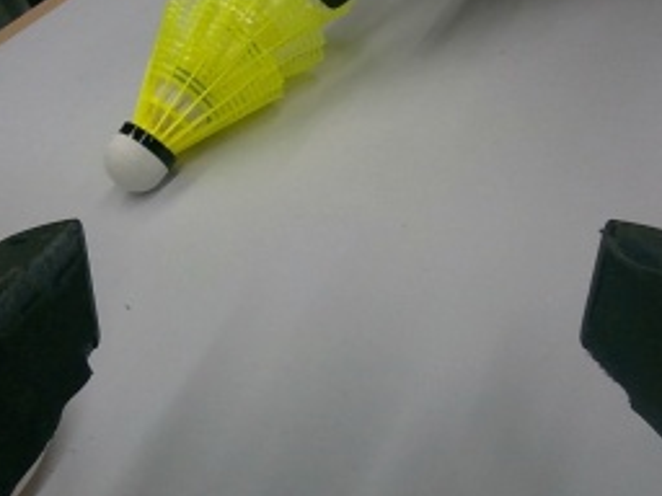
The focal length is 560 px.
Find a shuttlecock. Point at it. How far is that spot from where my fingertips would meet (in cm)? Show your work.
Where the fingertips would meet: at (350, 279), depth: about 11.2 cm
Shuttlecock: at (241, 42), depth: about 24.3 cm
Ahead = object depth - fingertip depth = 24.3 - 11.2 = 13.1 cm
Right of the fingertips: about -3.5 cm
Down from the fingertips: about -10.0 cm
Straight-line distance = sqrt(ahead^2 + right^2 + down^2) = sqrt(13.1^2 + (-3.5)^2 + (-10.0)^2) = 16.8 cm
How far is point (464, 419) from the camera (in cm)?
14.8
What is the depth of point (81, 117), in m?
0.318
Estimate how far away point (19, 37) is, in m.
0.432
